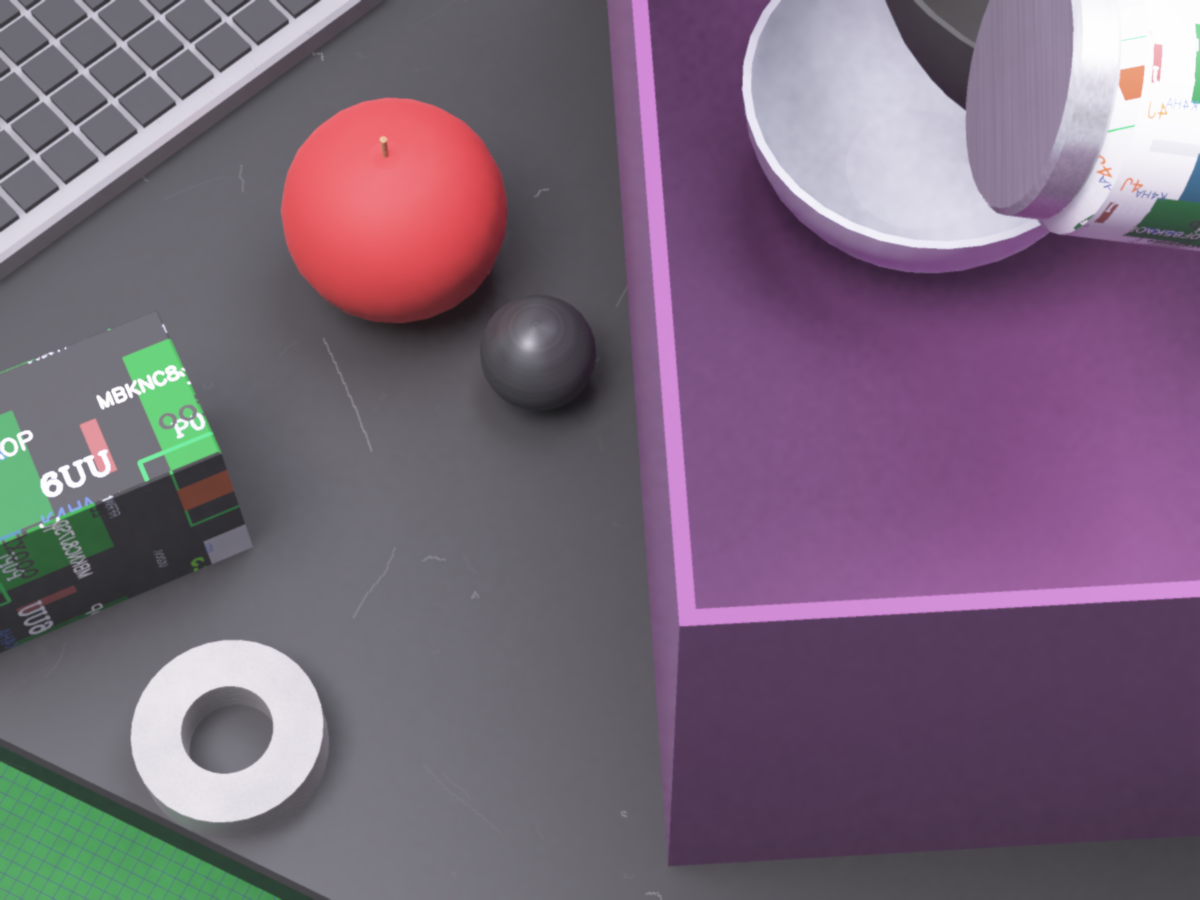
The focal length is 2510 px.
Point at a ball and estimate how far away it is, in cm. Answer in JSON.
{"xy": [537, 352], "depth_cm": 90.1}
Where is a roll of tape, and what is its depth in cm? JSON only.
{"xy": [207, 692], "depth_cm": 86.9}
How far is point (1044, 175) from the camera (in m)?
0.73
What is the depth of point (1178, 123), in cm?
71.7
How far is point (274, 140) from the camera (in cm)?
99.0
